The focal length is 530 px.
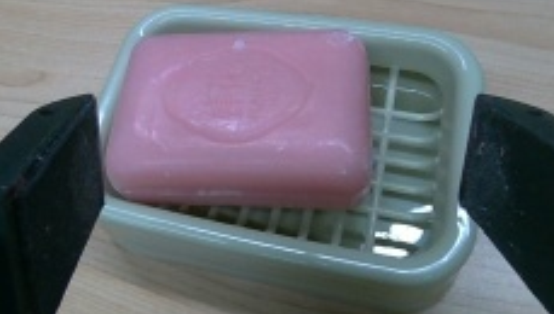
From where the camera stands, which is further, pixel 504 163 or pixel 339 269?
pixel 339 269

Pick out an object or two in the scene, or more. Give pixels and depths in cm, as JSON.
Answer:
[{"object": "pale green soap dish", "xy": [439, 76], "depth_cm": 17.4}, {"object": "pink soap bar", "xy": [243, 114], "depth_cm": 15.2}]

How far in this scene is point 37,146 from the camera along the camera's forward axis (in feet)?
0.258

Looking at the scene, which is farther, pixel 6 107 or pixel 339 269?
pixel 6 107

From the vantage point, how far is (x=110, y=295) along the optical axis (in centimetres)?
17.8

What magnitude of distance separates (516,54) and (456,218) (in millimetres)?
89

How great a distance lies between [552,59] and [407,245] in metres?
0.101

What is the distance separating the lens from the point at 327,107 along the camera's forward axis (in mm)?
150

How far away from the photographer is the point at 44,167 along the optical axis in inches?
2.98

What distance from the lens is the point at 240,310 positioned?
0.173 m

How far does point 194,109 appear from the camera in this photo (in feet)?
0.505

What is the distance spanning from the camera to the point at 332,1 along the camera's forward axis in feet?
0.730

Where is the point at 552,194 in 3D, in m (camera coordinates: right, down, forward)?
(0.042, 0.005, 0.084)

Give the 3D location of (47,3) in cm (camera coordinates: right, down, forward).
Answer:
(-11.0, -7.3, 23.8)

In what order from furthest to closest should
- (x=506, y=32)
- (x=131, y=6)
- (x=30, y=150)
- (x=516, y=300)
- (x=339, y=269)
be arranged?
(x=131, y=6), (x=506, y=32), (x=516, y=300), (x=339, y=269), (x=30, y=150)

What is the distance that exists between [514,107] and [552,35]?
0.132 metres

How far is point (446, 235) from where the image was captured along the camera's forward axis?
14.6 centimetres

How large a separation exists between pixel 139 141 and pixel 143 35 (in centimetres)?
5.1
